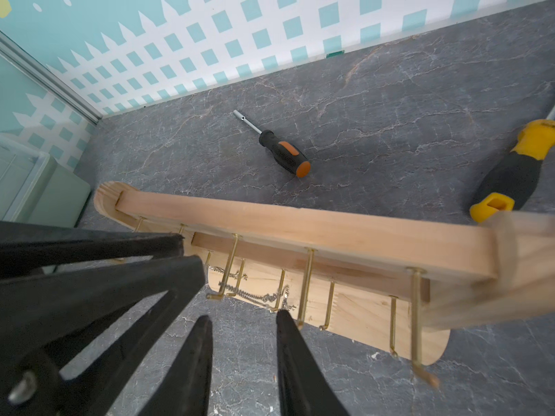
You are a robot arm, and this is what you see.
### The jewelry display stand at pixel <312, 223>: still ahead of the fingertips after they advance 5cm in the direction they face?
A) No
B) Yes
A

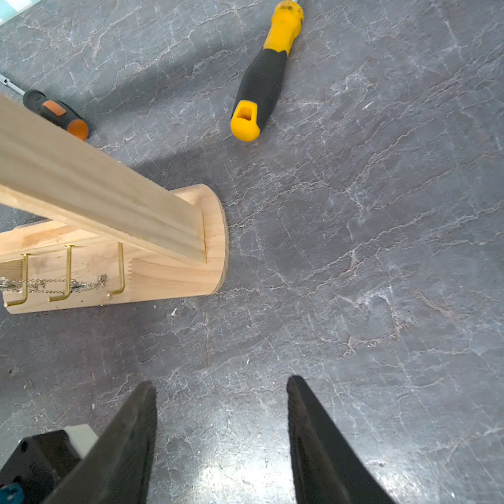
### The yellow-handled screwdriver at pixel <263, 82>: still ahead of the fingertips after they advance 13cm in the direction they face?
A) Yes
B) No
A

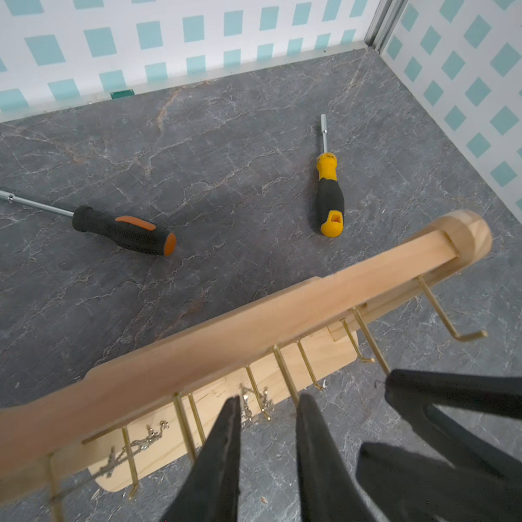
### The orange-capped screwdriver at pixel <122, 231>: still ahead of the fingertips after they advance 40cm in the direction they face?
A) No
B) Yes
A

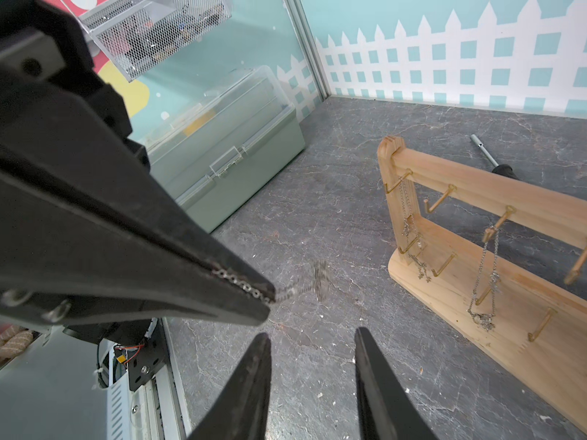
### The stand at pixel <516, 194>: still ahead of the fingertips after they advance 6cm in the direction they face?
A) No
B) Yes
B

